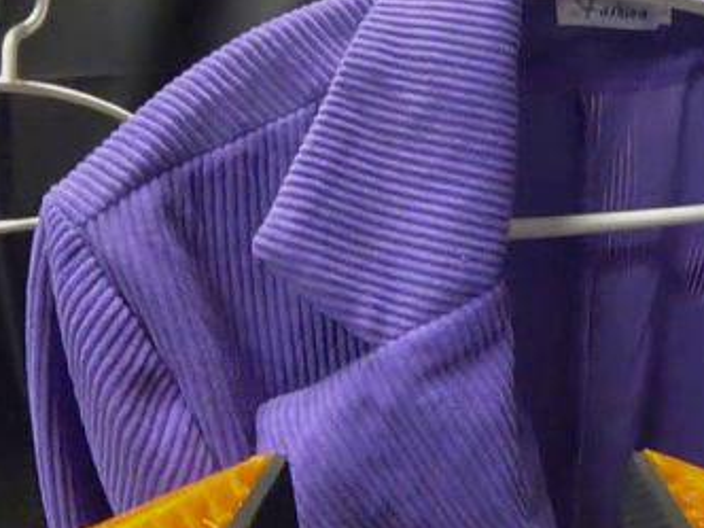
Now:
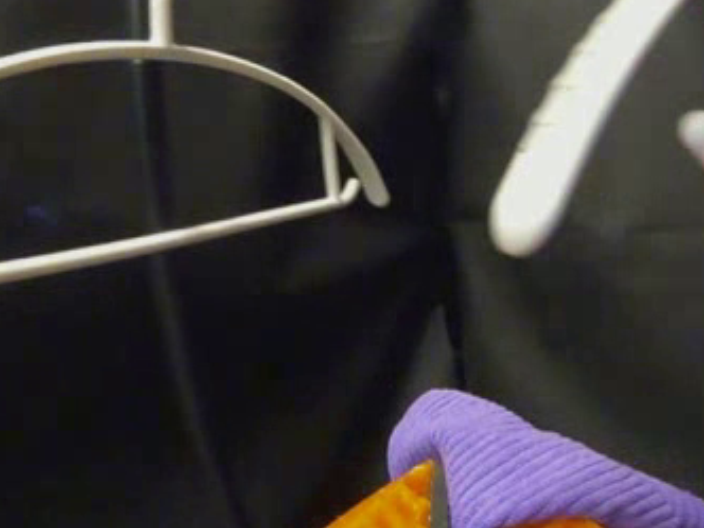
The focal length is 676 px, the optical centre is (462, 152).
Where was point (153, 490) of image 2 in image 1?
[16, 444]
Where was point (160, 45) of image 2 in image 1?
[8, 81]
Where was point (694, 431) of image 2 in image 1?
hidden
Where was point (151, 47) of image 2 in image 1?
[1, 82]
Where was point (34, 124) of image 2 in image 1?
out of view
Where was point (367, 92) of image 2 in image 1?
hidden
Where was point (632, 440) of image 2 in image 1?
hidden
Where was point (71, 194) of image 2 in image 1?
out of view
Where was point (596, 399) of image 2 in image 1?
hidden
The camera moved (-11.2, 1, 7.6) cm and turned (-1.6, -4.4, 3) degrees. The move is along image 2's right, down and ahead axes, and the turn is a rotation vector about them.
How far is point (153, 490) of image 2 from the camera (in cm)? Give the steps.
Same point in image 1: (16, 444)
Lens distortion: too large to triangulate
Depth ≈ 42.3 cm
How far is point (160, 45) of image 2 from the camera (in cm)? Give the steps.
Same point in image 1: (8, 81)
Lens distortion: too large to triangulate
Depth ≈ 27.5 cm
